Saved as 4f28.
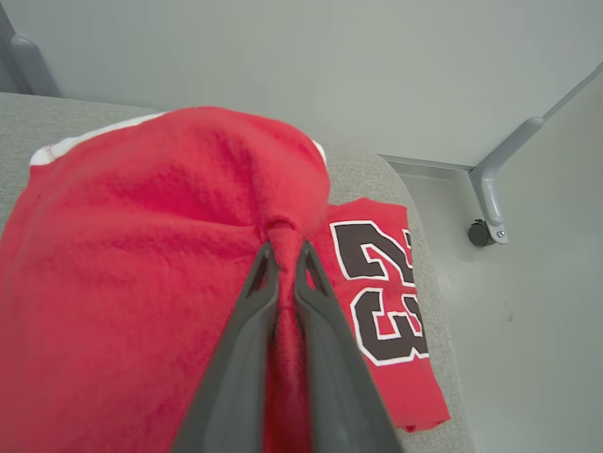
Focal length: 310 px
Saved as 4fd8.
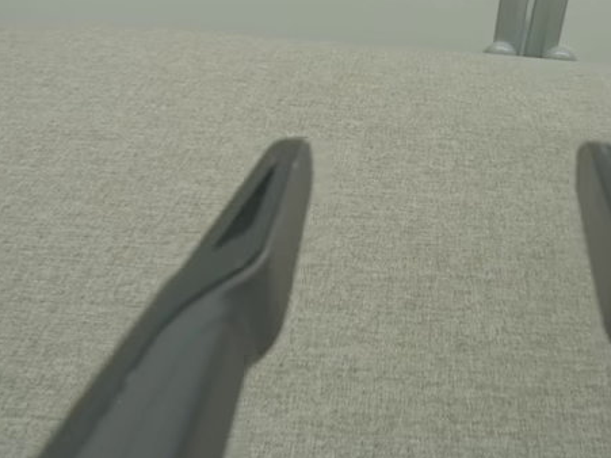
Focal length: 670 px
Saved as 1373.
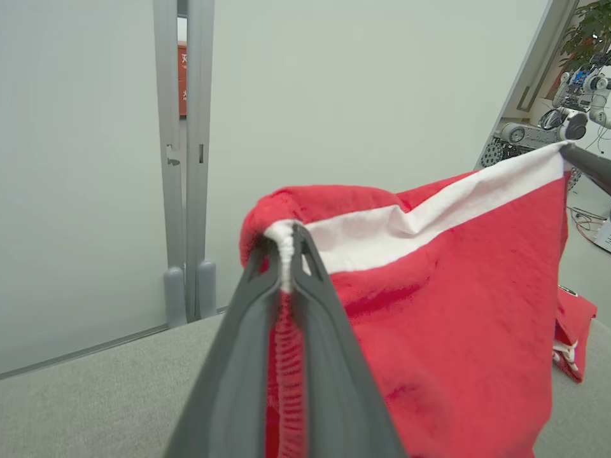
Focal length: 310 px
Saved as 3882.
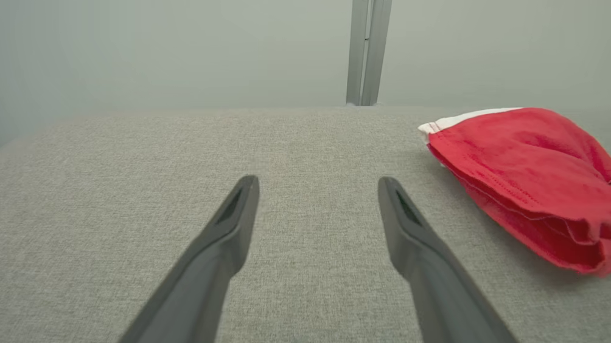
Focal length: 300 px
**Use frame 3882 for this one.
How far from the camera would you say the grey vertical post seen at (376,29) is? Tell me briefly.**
Close to 63.3 centimetres.

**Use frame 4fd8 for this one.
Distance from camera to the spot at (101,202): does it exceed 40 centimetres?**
No

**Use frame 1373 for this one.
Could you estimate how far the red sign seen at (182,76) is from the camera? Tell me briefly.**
Looks like 45.7 centimetres.

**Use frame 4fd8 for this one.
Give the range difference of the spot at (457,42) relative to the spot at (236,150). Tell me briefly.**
Around 41.0 centimetres deeper.

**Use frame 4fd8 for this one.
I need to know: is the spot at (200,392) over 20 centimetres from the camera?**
No

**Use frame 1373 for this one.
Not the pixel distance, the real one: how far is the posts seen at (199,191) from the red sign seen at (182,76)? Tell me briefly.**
roughly 20.5 centimetres

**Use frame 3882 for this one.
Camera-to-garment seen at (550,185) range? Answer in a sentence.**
The camera is 18.5 centimetres from the garment seen at (550,185).

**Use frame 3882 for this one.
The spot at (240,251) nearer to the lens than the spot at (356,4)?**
Yes

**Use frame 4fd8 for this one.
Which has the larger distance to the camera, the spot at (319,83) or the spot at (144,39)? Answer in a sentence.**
The spot at (144,39) lies farther out.

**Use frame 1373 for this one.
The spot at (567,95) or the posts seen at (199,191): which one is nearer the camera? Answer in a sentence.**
Pretty sure it's the posts seen at (199,191).

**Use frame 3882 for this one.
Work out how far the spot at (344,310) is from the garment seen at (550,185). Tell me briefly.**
Best guess: 15.2 centimetres.

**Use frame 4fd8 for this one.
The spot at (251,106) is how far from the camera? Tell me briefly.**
36.4 centimetres or so.

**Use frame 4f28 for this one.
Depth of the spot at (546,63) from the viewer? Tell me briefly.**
Somewhere near 55.8 centimetres.

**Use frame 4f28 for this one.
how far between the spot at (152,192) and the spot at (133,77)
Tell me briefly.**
About 53.0 centimetres.

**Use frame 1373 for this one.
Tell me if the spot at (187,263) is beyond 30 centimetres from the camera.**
Yes

